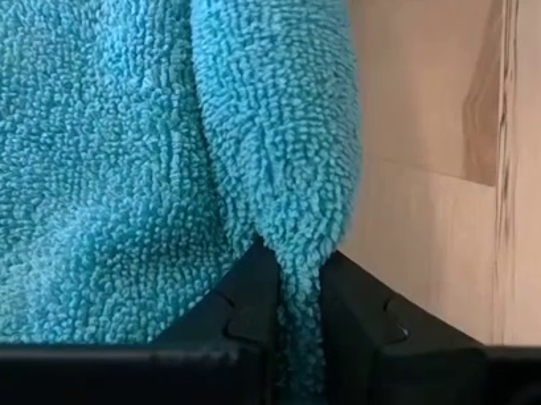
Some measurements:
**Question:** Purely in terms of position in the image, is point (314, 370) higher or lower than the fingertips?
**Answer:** Lower.

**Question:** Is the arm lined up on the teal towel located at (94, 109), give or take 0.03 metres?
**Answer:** No.

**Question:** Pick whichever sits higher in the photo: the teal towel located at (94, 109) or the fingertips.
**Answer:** The teal towel located at (94, 109).

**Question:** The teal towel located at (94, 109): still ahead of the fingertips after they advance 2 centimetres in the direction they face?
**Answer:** No.

